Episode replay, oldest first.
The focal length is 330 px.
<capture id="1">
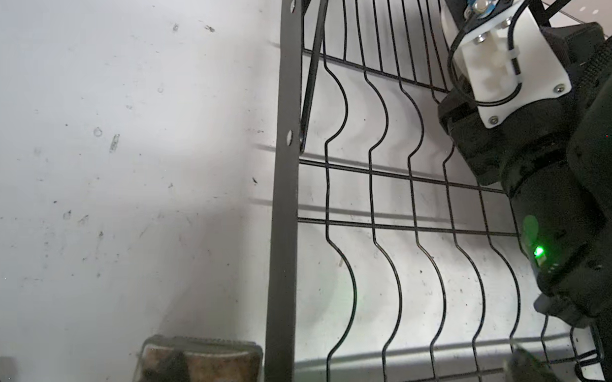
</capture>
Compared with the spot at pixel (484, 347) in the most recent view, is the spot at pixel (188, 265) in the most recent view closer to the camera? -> yep
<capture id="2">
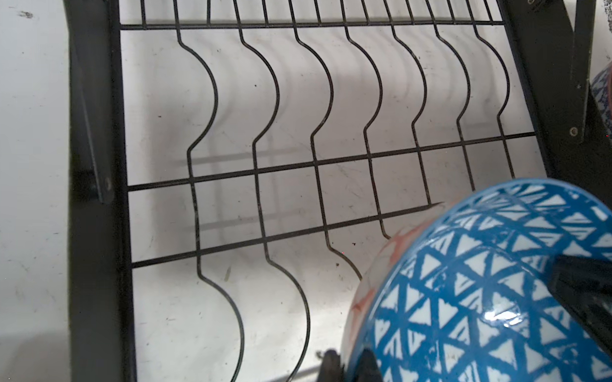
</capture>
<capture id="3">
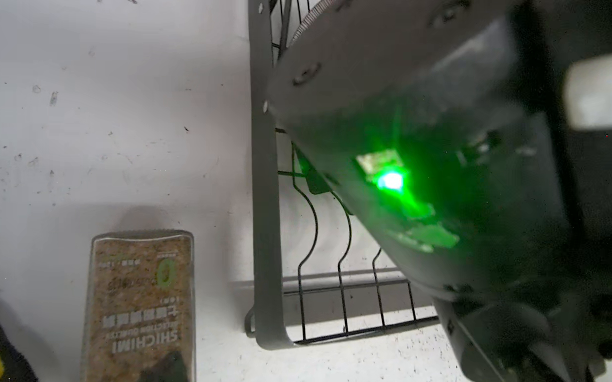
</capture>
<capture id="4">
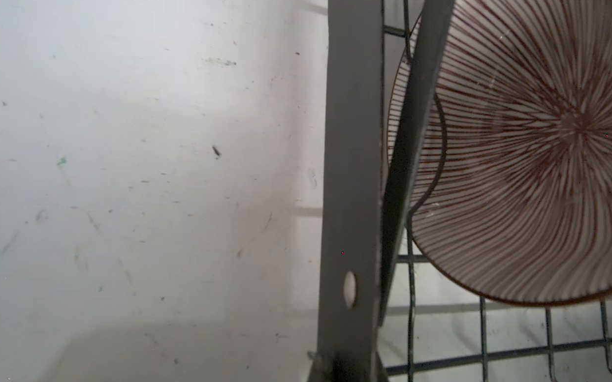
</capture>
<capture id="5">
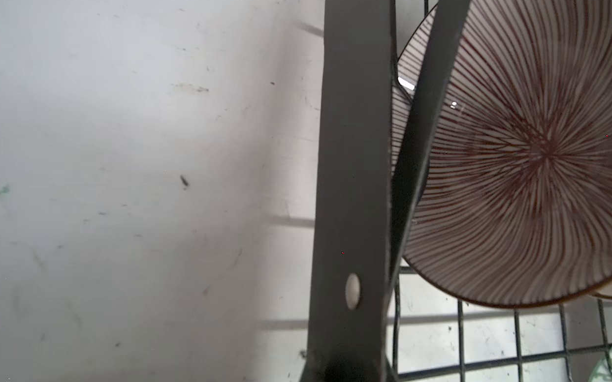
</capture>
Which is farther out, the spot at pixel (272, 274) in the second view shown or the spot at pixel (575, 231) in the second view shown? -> The spot at pixel (272, 274) in the second view shown is the farther one.
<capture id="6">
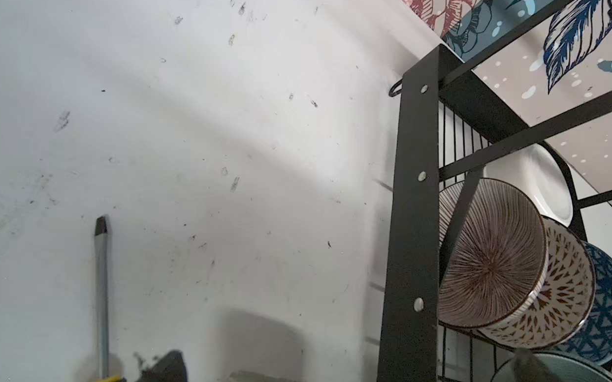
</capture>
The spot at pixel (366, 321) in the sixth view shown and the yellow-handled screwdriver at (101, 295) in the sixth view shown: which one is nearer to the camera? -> The yellow-handled screwdriver at (101, 295) in the sixth view shown.
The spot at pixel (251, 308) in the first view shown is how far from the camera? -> The spot at pixel (251, 308) in the first view shown sits about 20.7 cm away.
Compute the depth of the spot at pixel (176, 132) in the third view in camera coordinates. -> Roughly 27.8 cm.
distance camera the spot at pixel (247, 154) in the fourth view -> 14.1 cm, roughly.
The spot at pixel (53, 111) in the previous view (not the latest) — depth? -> The depth is 12.3 cm.
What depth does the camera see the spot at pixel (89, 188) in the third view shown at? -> It's 24.1 cm away.
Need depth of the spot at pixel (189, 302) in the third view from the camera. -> 20.1 cm or so.
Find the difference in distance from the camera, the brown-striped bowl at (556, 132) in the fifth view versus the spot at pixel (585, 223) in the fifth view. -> It's 2.1 cm farther away.
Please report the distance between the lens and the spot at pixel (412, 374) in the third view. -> It's about 29.6 cm away.
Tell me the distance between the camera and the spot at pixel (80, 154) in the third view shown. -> Approximately 24.5 cm.
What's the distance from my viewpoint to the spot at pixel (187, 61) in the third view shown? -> The spot at pixel (187, 61) in the third view shown sits about 30.4 cm away.
